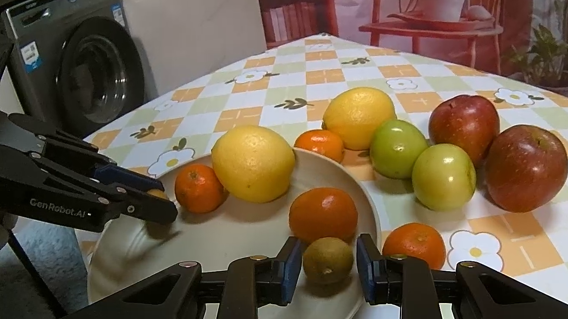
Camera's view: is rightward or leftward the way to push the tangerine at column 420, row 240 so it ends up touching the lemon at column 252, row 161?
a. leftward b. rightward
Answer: a
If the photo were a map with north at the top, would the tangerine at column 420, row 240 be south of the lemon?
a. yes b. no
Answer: a
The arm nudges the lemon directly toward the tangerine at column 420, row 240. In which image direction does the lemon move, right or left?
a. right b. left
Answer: a
